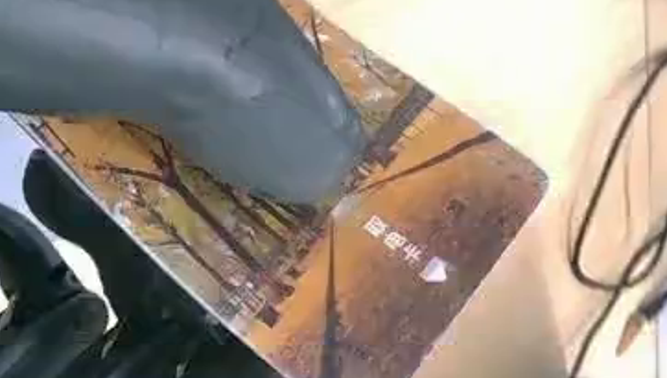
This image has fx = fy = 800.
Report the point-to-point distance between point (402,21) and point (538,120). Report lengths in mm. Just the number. 122
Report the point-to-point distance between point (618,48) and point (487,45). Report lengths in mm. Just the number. 130
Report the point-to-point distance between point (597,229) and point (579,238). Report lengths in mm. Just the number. 29
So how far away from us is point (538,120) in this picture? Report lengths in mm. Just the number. 433
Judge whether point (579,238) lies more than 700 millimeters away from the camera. No
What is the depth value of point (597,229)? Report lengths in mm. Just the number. 502
